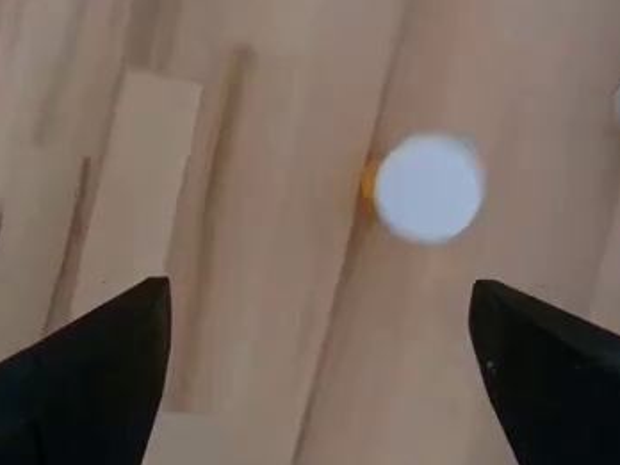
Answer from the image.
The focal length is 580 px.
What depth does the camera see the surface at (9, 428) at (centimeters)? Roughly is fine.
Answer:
Approx. 6 cm.
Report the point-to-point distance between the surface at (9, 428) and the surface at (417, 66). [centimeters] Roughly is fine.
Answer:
Approx. 29 cm.
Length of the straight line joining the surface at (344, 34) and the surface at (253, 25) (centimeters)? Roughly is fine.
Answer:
Approx. 5 cm.
